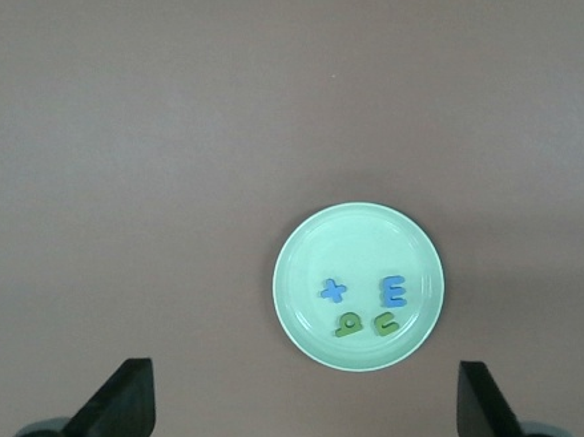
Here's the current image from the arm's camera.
The breadth of the green plate is about 0.20 meters.
Relative to the camera, the green plate sits at a depth of 0.62 meters.
